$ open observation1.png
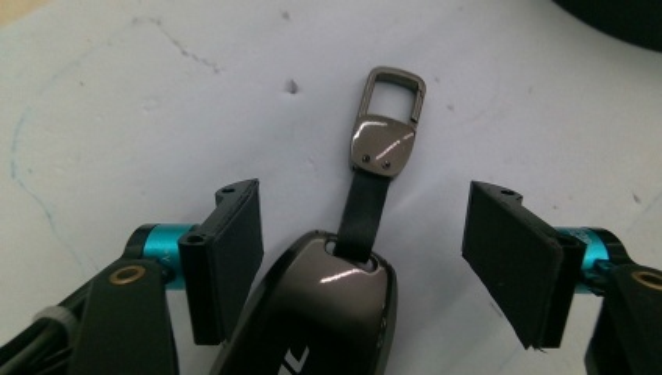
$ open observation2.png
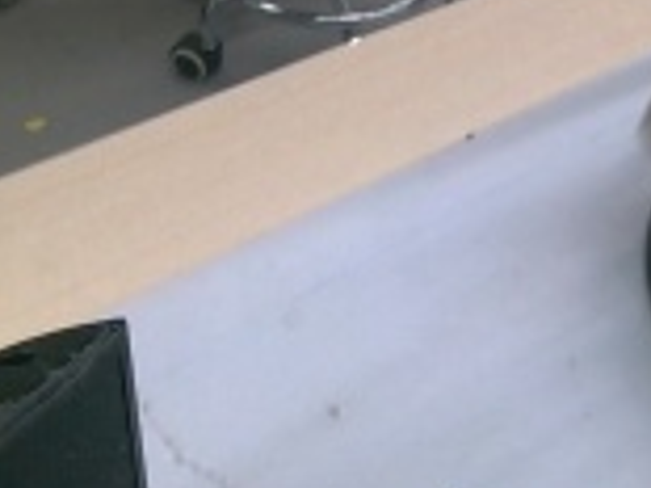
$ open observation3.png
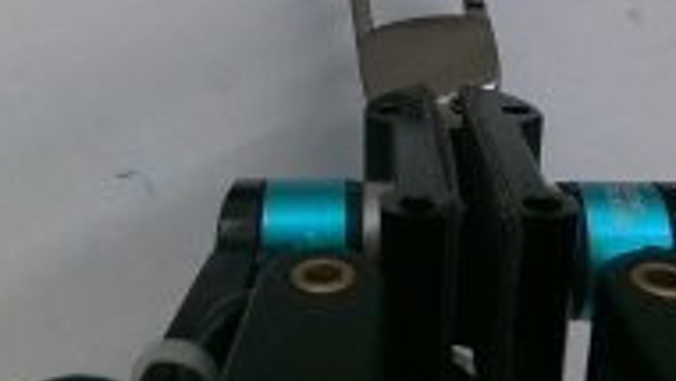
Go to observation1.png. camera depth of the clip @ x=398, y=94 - 12.6 cm.
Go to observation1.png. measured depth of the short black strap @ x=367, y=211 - 10.8 cm.
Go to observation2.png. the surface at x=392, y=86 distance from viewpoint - 36.9 cm.
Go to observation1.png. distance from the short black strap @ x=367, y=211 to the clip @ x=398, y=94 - 4.8 cm.
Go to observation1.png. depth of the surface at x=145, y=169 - 11.6 cm.
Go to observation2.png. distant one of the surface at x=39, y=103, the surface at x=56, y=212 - The surface at x=39, y=103.
